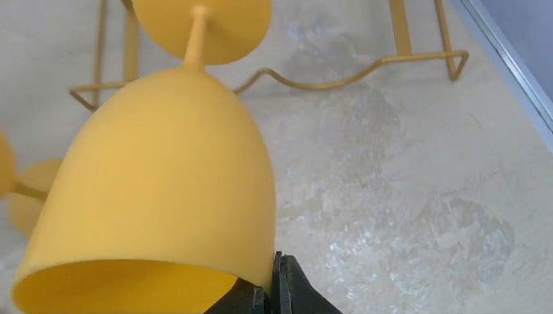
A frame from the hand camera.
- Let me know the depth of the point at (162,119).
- 124 millimetres
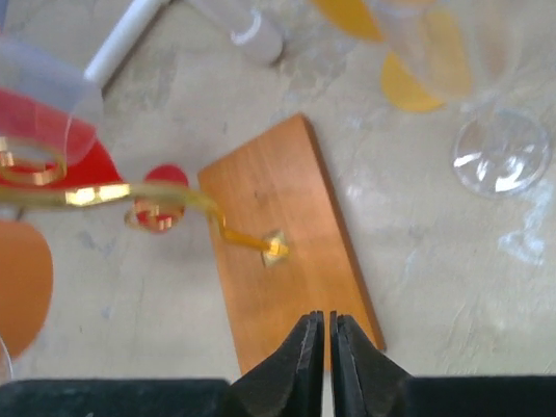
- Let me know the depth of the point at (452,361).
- 298 millimetres
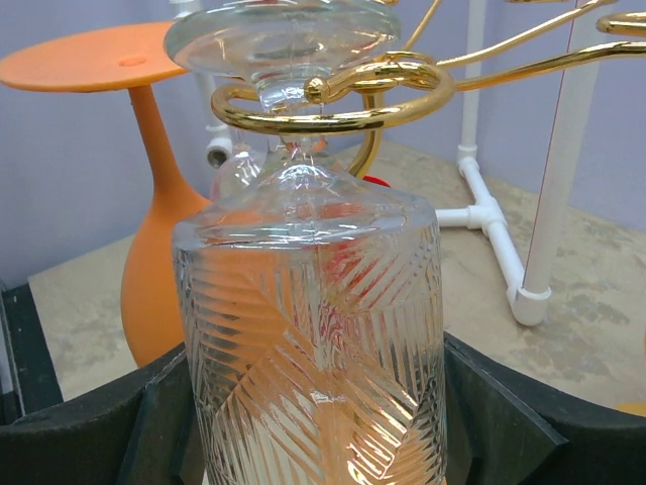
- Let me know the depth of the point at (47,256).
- 685 millimetres
